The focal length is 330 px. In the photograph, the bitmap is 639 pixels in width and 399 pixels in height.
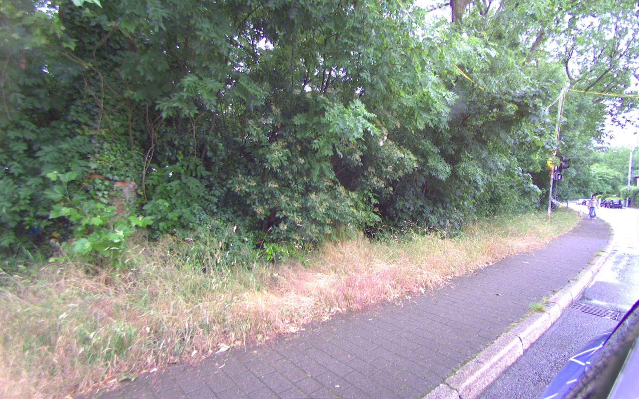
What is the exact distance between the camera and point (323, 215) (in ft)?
17.4

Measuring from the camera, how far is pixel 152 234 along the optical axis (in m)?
4.26

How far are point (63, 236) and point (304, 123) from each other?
3.13m

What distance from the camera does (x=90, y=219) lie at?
330 cm

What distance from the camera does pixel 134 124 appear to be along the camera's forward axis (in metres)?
4.18

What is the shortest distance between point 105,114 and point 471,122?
817 centimetres

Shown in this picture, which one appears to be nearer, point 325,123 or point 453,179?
point 325,123

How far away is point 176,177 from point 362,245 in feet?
13.2

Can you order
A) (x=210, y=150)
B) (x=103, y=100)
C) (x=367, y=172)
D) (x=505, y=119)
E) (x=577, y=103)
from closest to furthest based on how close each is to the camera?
(x=103, y=100), (x=210, y=150), (x=367, y=172), (x=505, y=119), (x=577, y=103)

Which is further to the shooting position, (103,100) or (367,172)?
(367,172)

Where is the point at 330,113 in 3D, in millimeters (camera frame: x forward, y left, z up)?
(3923, -186, 942)

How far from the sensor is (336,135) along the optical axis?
12.8ft

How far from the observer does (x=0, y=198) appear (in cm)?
298

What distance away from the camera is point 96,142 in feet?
12.6

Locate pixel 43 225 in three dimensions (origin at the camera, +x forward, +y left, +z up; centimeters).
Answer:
(366, 301, -32)

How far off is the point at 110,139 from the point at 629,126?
32.3 meters

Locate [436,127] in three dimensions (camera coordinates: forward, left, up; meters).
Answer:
(7.08, -2.60, 1.40)

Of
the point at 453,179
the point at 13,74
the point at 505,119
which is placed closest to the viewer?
the point at 13,74

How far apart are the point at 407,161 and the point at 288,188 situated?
264cm

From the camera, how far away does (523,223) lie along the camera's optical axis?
1051cm

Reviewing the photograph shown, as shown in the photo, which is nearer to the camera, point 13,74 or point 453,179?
point 13,74

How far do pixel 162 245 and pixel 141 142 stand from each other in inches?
63.3

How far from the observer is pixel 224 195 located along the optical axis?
483cm
